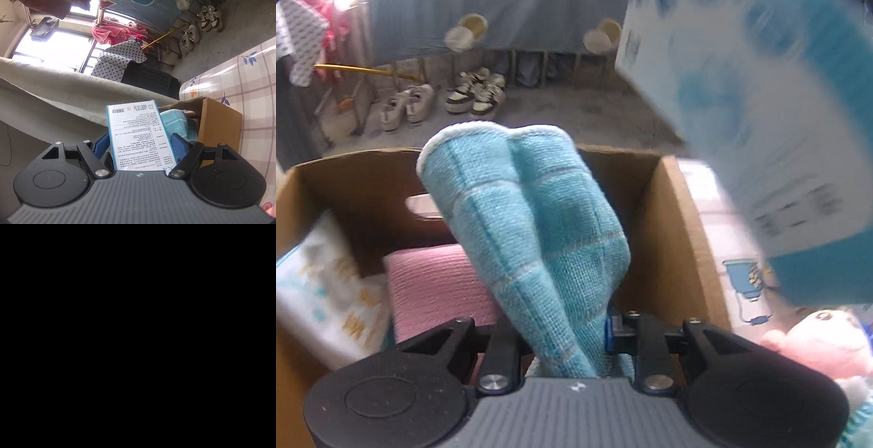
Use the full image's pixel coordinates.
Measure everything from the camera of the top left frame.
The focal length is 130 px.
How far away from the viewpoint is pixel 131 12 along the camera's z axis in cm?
110.5

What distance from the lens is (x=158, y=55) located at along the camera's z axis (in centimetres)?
159.6

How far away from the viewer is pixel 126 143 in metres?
0.118

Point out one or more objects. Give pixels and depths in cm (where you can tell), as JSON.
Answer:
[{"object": "blue-and-white pack", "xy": [136, 136], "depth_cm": 12.2}, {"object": "checked floral cloth", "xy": [250, 82]}, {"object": "box", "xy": [219, 124], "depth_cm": 18.3}, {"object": "turquoise towel", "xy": [177, 124]}]

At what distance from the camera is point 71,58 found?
5.487 feet

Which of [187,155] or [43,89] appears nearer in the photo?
[187,155]

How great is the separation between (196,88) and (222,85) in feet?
0.345

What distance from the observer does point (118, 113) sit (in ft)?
0.446

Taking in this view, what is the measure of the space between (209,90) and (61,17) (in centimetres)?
96.5

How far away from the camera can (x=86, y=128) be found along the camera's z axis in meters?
0.810

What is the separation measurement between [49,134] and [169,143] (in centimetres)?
89.9

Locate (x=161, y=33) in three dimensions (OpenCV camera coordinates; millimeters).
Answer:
(266, -919, 1451)

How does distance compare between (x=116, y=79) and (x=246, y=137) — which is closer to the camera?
(x=246, y=137)

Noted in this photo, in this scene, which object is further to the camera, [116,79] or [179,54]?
[179,54]

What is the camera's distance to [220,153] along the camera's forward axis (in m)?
0.069

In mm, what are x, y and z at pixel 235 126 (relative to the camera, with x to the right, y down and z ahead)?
(183, 41, 197)

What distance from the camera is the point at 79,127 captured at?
79.6 cm

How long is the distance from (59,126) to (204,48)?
4.273 ft
